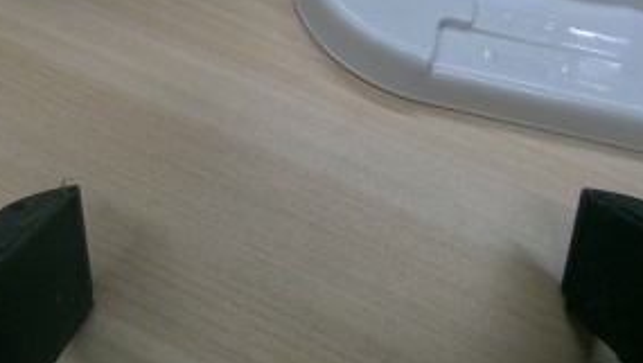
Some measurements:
### Which of these two is further from the camera: the surface at (490, 98), the surface at (39, 231)?
the surface at (490, 98)

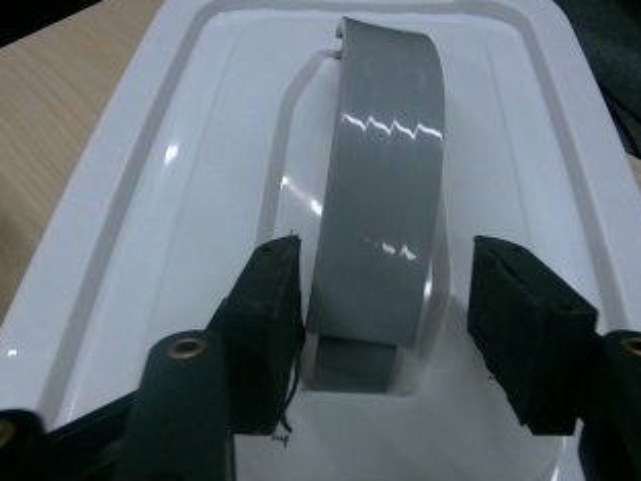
### Which of these two is further from the camera: the surface at (1, 312), the surface at (269, 338)?
the surface at (1, 312)

